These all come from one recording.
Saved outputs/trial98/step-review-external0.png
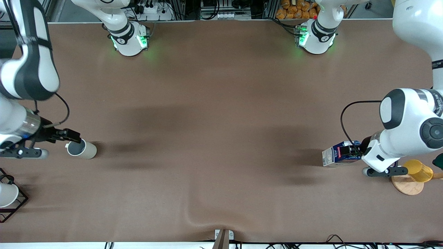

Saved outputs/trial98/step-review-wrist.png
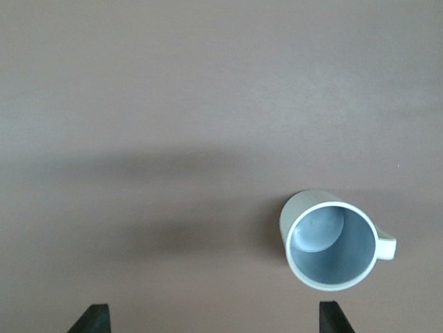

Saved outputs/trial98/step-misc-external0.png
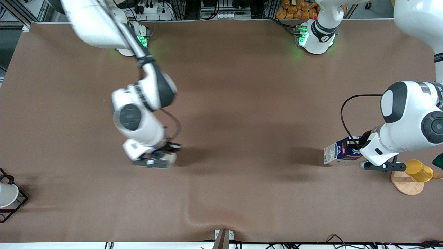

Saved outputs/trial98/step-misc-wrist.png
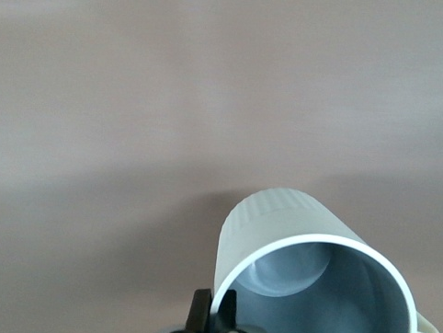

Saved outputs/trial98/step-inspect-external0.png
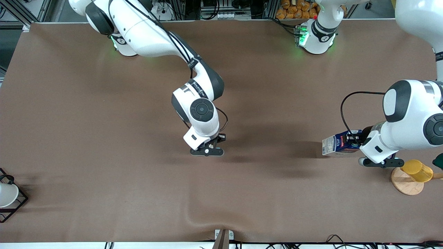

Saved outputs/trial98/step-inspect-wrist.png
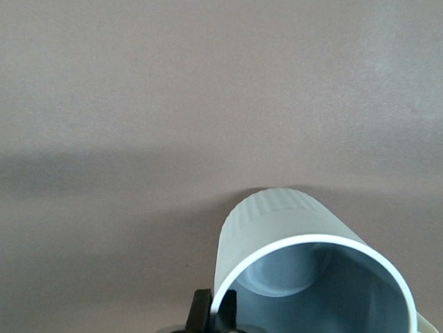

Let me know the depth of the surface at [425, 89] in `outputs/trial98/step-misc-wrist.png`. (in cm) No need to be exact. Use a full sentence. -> The estimated depth of the surface at [425, 89] in `outputs/trial98/step-misc-wrist.png` from the camera is 29 cm.
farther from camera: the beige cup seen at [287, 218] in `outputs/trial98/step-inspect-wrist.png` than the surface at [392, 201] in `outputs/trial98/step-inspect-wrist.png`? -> No
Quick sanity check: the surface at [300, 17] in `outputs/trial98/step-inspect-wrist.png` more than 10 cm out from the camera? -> Yes
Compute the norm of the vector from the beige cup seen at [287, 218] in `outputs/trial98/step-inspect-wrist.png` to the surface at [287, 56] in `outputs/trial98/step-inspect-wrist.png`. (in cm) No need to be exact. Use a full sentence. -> The real-world distance between the beige cup seen at [287, 218] in `outputs/trial98/step-inspect-wrist.png` and the surface at [287, 56] in `outputs/trial98/step-inspect-wrist.png` is approximately 12 cm.
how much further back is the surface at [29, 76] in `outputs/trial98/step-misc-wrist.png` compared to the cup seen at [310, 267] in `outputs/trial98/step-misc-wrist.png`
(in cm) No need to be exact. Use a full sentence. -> Measured from the camera, the surface at [29, 76] in `outputs/trial98/step-misc-wrist.png` sits behind the cup seen at [310, 267] in `outputs/trial98/step-misc-wrist.png` by 10 cm.
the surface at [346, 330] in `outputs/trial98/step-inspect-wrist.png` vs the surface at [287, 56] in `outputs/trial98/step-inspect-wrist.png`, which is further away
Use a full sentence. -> Of the pair the surface at [346, 330] in `outputs/trial98/step-inspect-wrist.png` and the surface at [287, 56] in `outputs/trial98/step-inspect-wrist.png`, the one farther out is the surface at [287, 56] in `outputs/trial98/step-inspect-wrist.png`.
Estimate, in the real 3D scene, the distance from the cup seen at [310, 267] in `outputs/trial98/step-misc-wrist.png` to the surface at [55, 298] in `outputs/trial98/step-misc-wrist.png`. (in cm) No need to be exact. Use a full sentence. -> The distance separating the cup seen at [310, 267] in `outputs/trial98/step-misc-wrist.png` and the surface at [55, 298] in `outputs/trial98/step-misc-wrist.png` is roughly 25 cm.
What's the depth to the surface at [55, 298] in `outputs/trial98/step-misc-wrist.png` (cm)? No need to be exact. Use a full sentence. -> The distance from the camera to the surface at [55, 298] in `outputs/trial98/step-misc-wrist.png` is 34 cm.
